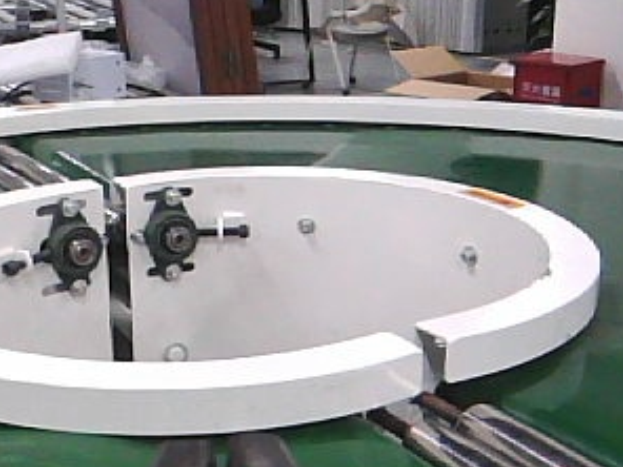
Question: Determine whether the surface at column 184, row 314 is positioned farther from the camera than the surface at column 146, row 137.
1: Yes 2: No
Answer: 2

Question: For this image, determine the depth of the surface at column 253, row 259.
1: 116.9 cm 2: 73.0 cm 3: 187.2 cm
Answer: 1

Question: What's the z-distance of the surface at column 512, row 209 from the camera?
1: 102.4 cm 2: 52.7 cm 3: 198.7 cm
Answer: 1

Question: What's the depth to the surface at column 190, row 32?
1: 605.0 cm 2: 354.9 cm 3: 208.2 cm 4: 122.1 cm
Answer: 3

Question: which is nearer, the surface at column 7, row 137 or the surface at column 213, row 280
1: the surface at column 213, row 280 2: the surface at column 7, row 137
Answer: 1

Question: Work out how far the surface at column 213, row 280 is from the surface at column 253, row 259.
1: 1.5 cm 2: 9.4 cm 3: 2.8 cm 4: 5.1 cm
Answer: 4

